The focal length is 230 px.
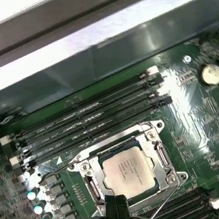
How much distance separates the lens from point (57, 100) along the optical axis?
0.218m

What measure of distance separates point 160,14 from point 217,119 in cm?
18.1

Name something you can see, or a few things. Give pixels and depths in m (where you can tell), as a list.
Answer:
- cpu (128, 170): 0.211 m
- thin wire rod (167, 199)

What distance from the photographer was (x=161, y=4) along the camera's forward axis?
0.073 m

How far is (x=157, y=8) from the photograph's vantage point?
0.073m

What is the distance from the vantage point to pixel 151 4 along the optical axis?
0.073 meters

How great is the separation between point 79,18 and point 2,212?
0.214m

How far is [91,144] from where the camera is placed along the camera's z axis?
217 millimetres

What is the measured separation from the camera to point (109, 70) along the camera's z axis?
200mm

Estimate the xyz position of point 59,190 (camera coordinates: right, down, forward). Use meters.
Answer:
(-0.047, 0.076, 0.210)

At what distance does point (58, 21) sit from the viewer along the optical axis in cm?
7.0

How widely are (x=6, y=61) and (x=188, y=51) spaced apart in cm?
19.5

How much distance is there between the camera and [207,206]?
21.2 centimetres

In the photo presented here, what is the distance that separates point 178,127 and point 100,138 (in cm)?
7.7

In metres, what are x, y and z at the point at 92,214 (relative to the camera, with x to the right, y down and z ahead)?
(-0.016, 0.102, 0.216)

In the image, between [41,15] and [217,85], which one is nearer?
[41,15]

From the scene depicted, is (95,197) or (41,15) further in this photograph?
(95,197)

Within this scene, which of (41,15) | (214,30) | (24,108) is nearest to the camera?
(41,15)
